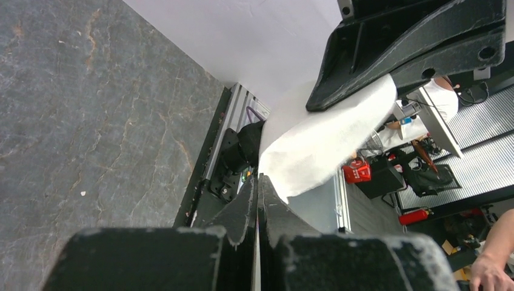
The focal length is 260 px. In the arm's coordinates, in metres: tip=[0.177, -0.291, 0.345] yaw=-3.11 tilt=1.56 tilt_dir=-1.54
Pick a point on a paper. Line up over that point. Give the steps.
Paper: pixel (309, 139)
Where the gripper would land: (88, 280)
Gap right in the image: about 0.016 m
Gap up in the image: about 0.020 m
Image right, in the arm's axes = (cos(yaw), sin(yaw)) = (cos(-3.11), sin(-3.11)) = (-1.000, -0.032)
Image up, in the arm's axes = (-sin(yaw), cos(yaw)) = (0.032, -1.000)
Move = gap right * image right + gap up * image up = 0.016 * (-1.000, -0.032) + 0.020 * (0.032, -1.000) = (-0.015, -0.021) m
Target = tip + move = (0.177, -0.291) + (-0.015, -0.021) = (0.162, -0.312) m
Distance to move = sqrt((-0.015)^2 + (-0.021)^2) = 0.026 m
Lined up before the move (within 0.02 m)? 0.026 >= 0.02, so no
